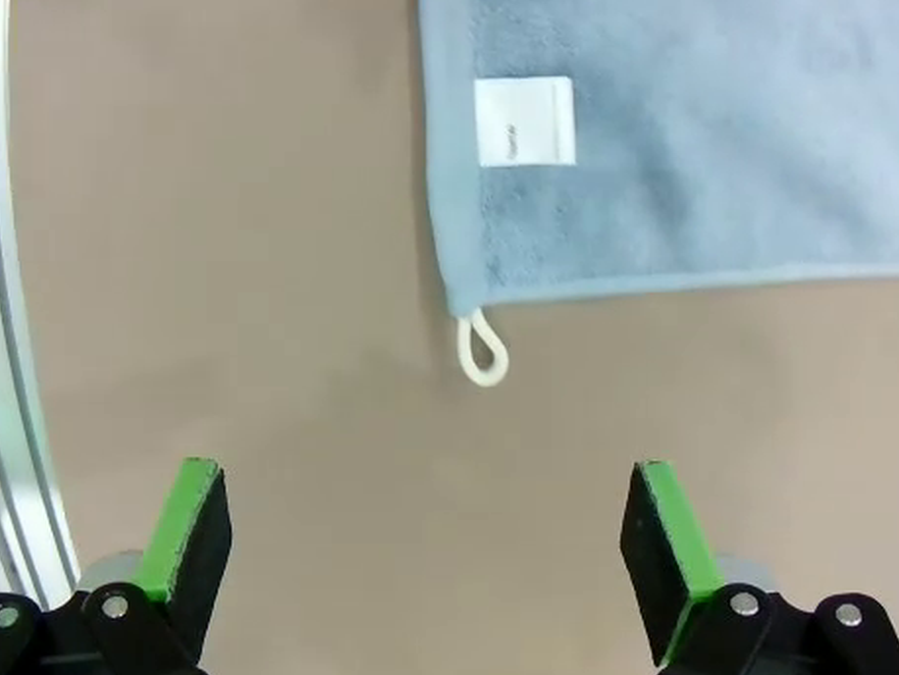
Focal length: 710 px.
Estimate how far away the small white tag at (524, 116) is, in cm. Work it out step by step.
True size ~ 3.0 cm
Endpoints: (523, 79), (527, 164)
Size in the image = sqrt((527 - 523)**2 + (164 - 79)**2) = 85 px
Depth = focal length * true size / size in the image = 710 * 3.0 / 85 = 25.1 cm
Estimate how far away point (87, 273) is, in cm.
23.8
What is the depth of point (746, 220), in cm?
27.6
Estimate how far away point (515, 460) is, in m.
0.291
